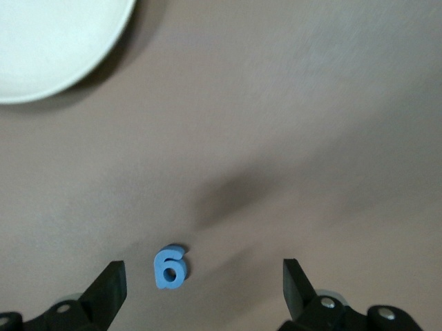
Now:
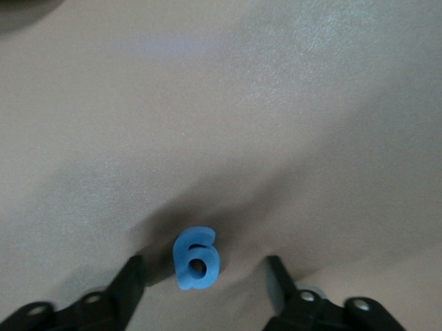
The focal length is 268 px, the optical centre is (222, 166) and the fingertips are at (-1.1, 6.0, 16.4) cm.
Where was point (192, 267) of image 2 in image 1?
[166, 273]
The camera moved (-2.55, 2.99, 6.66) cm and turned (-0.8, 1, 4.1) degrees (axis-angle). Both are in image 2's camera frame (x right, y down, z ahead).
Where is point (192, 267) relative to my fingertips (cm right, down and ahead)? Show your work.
In image 1: (166, 273)
Lens distortion: small
Without the rotation = (166, 273) rotated by (0.8, -1, -4.1) degrees = (169, 273)
Shift in x = 169 - 192 = -23 px
Pixels from centre = 169 - 222 = -53 px
Depth = (focal length * move right - pixels from centre * move ahead) / shift = (268 * (-2.55) - (-53) * 6.66) / (-23) = (-683.4 - (-352.98)) / (-23) = -330.42 / (-23) = 14.4 cm
Right of the camera = (x - centre x) * depth / focal length = (192 - 222) * 14.4 / 268 = -1.6 cm
Down from the camera = (y - centre y) * depth / focal length = (267 - 166) * 14.4 / 268 = 5.4 cm
From the fingertips = (right, down, depth) - fingertips = (-1.6, 5.4, 14.4) - (-1.1, 6.0, 16.4) = (-0.5, -0.6, -2.0) cm
Would the fingertips close on that exact spot? yes
